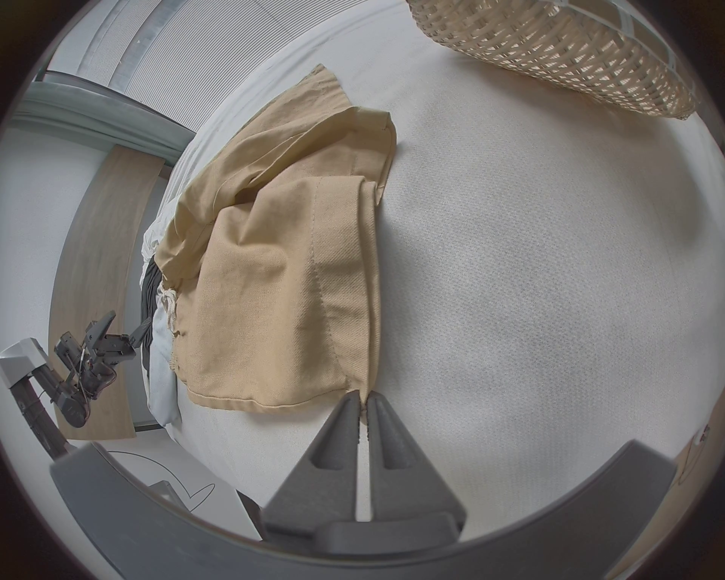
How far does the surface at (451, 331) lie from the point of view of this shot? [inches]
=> Close to 3.5 inches.
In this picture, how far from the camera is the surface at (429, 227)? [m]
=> 0.099 meters or so.
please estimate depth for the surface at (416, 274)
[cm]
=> I'd estimate 10.1 centimeters.
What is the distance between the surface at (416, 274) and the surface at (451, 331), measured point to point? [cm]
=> They're about 3.4 centimeters apart.
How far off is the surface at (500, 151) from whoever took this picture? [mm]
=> About 80 millimeters from the camera.
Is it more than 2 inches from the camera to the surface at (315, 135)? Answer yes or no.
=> Yes
